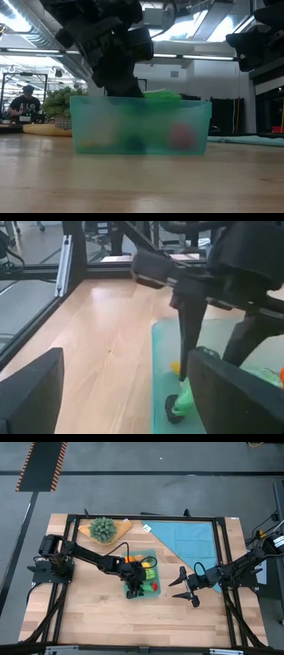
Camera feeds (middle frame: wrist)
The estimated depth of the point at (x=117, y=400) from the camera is 32.6 centimetres.
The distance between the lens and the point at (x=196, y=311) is 25.7 centimetres.
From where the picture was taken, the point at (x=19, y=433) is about 6.0 centimetres away.
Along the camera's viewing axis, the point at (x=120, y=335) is 44.8 centimetres out.
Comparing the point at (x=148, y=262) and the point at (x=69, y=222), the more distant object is the point at (x=69, y=222).
